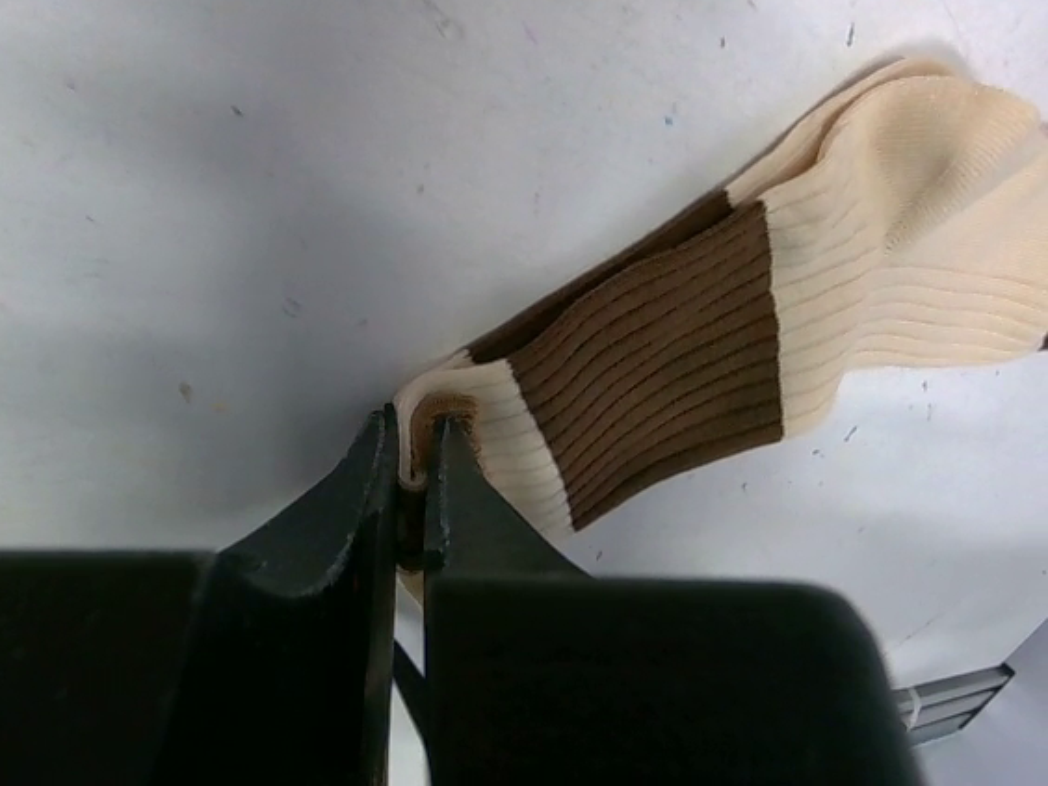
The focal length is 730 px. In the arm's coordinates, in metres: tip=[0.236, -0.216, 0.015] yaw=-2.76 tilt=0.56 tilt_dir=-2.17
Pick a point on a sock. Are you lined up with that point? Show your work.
Sock: at (881, 238)
Going straight down, the gripper lands at: (406, 409)
Offset right in the picture: about 0.122 m
Offset up in the picture: about 0.021 m
Picture right, in the arm's axes = (cos(yaw), sin(yaw)) = (cos(-2.76), sin(-2.76)) = (-0.928, -0.372)
Picture up, in the arm's axes = (-sin(yaw), cos(yaw)) = (0.372, -0.928)
Move = offset right * picture right + offset up * picture up = 0.122 * (-0.928, -0.372) + 0.021 * (0.372, -0.928) = (-0.105, -0.065) m
Goal = tip + move = (0.236, -0.216) + (-0.105, -0.065) = (0.131, -0.281) m
Distance to move = sqrt((-0.105)^2 + (-0.065)^2) = 0.123 m
Lined up (within 0.02 m)? 0.123 >= 0.02, so no
